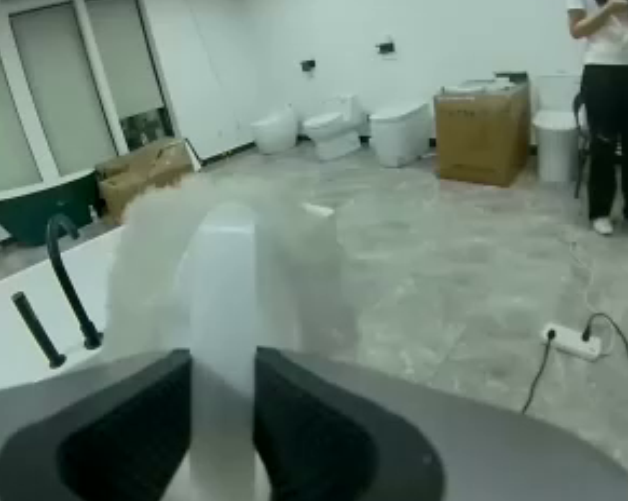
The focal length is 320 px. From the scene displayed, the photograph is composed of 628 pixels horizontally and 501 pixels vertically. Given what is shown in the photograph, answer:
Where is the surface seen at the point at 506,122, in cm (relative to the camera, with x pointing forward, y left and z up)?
(206.8, -134.7, 80.9)

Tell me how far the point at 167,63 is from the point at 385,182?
3188 mm

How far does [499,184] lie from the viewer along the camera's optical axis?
2.292 meters

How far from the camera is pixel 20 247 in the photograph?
2558 mm

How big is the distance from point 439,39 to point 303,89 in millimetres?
1902

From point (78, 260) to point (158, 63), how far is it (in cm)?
353.6

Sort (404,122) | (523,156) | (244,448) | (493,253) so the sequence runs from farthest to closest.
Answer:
1. (404,122)
2. (523,156)
3. (493,253)
4. (244,448)

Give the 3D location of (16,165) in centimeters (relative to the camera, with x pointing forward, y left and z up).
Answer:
(259.0, 331.0, 86.2)

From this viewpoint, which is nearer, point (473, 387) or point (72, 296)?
point (72, 296)

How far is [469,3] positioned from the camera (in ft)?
7.661

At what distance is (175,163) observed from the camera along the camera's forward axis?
2564 mm

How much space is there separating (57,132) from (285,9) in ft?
10.818

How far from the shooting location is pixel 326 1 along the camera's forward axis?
310.4cm

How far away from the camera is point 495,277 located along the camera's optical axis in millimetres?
1527

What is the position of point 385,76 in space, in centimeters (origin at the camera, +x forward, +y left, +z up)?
(324.2, -83.4, 180.8)

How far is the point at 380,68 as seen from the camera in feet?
10.544

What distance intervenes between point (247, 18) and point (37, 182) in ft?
12.169

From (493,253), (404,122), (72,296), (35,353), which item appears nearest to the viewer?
(72,296)

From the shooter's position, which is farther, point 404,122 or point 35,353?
point 404,122

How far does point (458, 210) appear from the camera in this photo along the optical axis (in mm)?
2108

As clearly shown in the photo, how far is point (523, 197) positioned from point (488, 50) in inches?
55.61

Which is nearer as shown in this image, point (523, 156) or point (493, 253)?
point (493, 253)

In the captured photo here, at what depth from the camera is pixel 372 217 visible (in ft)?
7.276
